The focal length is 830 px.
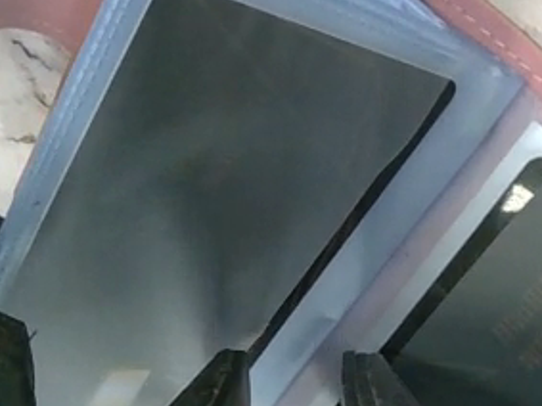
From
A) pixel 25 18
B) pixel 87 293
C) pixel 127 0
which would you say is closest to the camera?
pixel 127 0

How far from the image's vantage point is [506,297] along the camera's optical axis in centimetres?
13.4

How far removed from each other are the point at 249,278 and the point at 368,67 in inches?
1.65

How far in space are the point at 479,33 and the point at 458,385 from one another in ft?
0.194

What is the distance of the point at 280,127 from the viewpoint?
12.2cm

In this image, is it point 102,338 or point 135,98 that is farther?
point 102,338

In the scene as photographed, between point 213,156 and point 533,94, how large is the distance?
53mm

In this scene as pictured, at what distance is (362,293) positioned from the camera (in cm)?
15.2

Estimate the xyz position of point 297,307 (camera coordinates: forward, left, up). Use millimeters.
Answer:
(154, -5, -20)

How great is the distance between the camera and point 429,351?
0.143m

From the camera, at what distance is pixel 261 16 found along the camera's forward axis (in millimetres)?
107

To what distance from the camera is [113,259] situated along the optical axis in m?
0.122

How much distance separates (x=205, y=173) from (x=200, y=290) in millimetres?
25

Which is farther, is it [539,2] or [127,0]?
[539,2]

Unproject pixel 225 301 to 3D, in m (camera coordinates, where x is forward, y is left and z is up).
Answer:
(0.142, 0.008, -0.017)

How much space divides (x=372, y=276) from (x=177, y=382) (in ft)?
0.133

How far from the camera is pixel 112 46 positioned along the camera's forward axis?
0.100 meters

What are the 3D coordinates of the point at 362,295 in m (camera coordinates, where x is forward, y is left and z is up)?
(0.152, -0.017, -0.017)

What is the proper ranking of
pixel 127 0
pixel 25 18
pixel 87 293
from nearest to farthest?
pixel 127 0 < pixel 87 293 < pixel 25 18

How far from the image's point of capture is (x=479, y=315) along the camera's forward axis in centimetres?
13.7

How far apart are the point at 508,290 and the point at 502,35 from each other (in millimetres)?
41

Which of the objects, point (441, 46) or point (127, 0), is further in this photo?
point (441, 46)

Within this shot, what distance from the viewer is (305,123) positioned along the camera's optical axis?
0.124 metres
